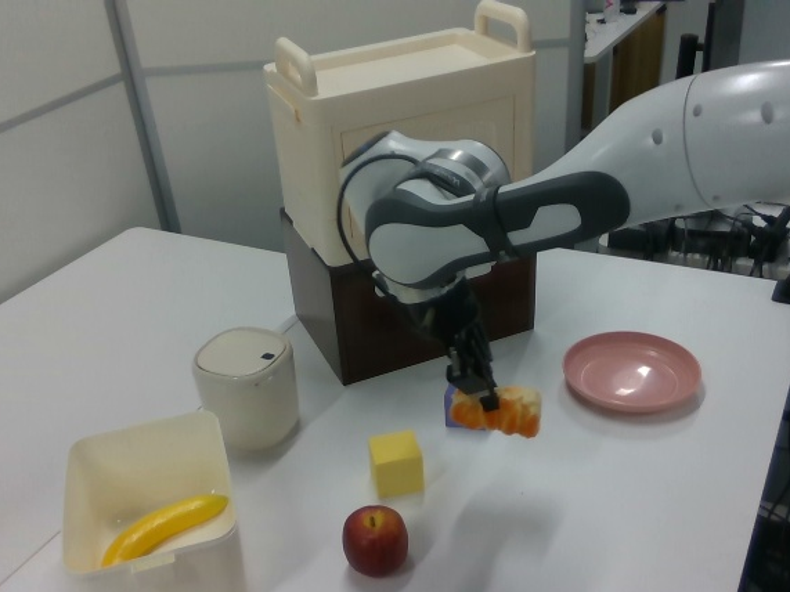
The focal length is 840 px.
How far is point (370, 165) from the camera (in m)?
0.872
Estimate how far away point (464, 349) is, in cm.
96.8
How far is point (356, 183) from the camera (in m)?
0.884
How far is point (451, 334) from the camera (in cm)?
95.7
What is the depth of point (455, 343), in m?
0.962
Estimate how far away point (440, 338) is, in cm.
96.3
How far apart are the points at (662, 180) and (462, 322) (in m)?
0.326
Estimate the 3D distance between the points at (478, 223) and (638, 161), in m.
0.143
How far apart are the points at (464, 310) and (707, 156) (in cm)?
35.9
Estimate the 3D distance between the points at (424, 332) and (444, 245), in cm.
22.6
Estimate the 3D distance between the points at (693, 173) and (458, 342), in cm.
36.6
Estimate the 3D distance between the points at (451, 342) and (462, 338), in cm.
2.0
